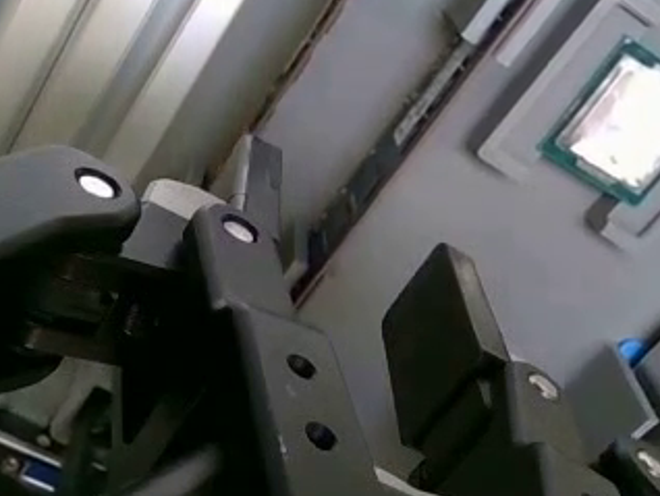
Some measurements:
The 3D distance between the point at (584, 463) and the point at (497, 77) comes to 139 mm.
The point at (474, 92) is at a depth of 230 mm.
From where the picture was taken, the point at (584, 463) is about 111 mm away.
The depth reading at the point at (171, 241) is 114 mm.
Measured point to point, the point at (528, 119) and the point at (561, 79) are 13 mm apart.
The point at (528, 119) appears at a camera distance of 226 mm.
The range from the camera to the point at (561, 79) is 220 mm.
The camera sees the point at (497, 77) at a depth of 227 mm.
